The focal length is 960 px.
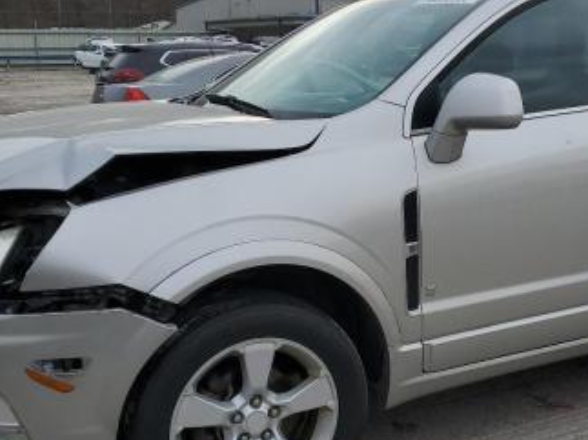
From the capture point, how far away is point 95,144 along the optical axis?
10.00 feet

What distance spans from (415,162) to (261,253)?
0.68 meters

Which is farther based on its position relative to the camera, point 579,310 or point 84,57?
point 84,57

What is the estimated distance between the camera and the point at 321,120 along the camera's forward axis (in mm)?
3339

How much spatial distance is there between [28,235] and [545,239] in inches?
71.8

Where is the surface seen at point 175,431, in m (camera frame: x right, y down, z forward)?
(-0.36, 0.65, 2.94)

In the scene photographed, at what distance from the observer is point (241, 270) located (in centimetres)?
298

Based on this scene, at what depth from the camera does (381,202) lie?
322 cm

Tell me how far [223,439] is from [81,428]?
0.45 meters

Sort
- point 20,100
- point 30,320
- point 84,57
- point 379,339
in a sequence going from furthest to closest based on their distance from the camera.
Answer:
point 84,57, point 20,100, point 379,339, point 30,320

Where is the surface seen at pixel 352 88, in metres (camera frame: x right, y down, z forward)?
(0.22, -0.49, 3.59)

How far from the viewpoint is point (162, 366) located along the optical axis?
290cm

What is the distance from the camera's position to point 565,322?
366 cm

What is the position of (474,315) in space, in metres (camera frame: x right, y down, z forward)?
(0.66, 0.35, 3.45)

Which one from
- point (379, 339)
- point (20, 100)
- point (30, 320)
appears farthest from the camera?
point (20, 100)

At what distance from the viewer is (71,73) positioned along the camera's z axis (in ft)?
163

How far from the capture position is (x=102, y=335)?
9.29ft

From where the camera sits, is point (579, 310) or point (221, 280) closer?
point (221, 280)

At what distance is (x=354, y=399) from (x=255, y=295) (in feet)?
1.66

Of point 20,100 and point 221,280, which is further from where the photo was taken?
point 20,100

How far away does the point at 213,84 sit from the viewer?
4573mm

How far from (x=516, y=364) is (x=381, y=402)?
58 centimetres

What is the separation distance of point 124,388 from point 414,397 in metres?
1.12
